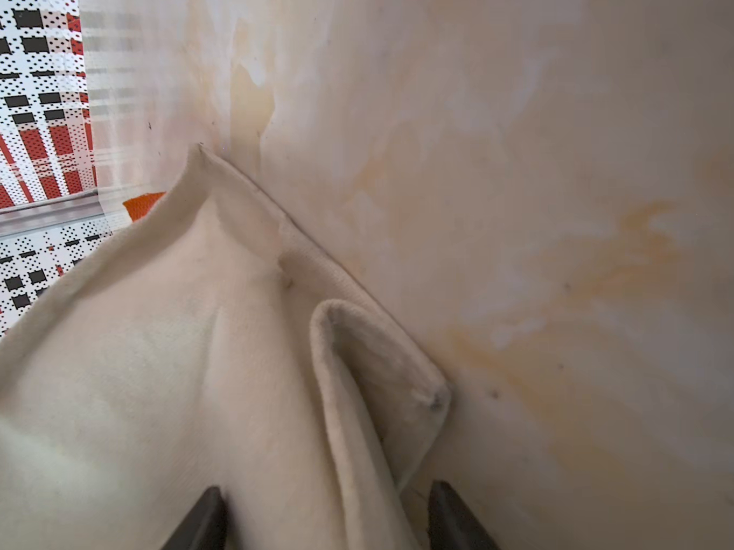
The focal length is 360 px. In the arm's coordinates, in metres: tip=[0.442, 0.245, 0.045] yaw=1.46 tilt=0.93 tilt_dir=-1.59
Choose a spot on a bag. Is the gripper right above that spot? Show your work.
Bag: pixel (335, 437)
Spot straight below the gripper: (319, 513)
Offset right in the image: about -0.001 m
Offset up in the image: about 0.024 m
Image right, in the arm's axes = (cos(yaw), sin(yaw)) = (cos(1.46), sin(1.46)) = (0.111, 0.994)
Image up, in the arm's axes = (-sin(yaw), cos(yaw)) = (-0.994, 0.111)
Move = offset right * image right + offset up * image up = -0.001 * (0.111, 0.994) + 0.024 * (-0.994, 0.111) = (-0.024, 0.002) m
New position = tip + move = (0.442, 0.245) + (-0.024, 0.002) = (0.418, 0.247) m
Length of the move = sqrt((-0.024)^2 + 0.002^2) = 0.024 m
Lined up (within 0.02 m)? 0.024 >= 0.02, so no
